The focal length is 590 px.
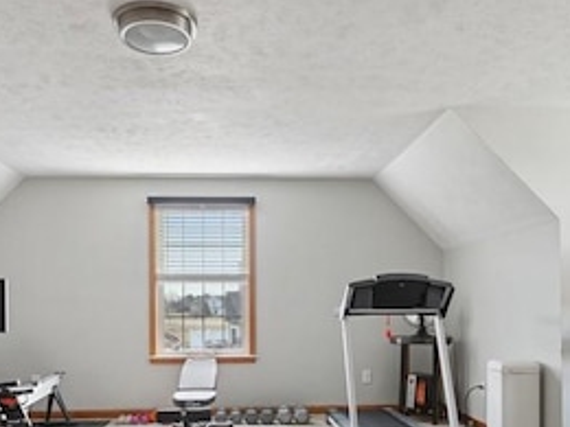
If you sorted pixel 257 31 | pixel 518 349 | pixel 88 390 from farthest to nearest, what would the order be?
pixel 88 390 > pixel 518 349 > pixel 257 31

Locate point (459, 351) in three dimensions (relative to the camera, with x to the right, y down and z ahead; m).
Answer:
(1.68, 1.36, 5.66)

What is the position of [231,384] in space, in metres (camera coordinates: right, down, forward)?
(-0.55, 1.75, 5.81)

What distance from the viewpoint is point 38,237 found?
584 cm

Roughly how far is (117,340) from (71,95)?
2941 mm

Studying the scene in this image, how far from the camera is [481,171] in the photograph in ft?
14.2

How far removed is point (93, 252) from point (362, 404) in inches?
123

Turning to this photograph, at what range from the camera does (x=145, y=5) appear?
2.57 metres

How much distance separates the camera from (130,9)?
2.57 m

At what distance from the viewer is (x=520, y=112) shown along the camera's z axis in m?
4.08

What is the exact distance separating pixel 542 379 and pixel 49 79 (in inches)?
146

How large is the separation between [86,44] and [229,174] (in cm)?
294

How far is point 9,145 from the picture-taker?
4.69 metres

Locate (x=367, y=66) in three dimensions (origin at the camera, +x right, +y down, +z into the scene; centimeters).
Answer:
(43, -74, 332)

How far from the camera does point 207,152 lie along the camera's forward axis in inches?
195

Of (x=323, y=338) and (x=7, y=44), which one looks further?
(x=323, y=338)

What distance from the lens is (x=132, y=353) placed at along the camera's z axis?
18.9ft

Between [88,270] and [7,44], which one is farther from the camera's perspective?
[88,270]

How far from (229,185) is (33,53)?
317 cm

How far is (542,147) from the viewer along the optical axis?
160 inches

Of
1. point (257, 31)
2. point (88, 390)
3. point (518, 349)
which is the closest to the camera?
point (257, 31)

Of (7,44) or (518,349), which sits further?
(518,349)

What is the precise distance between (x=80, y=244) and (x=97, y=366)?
1235mm
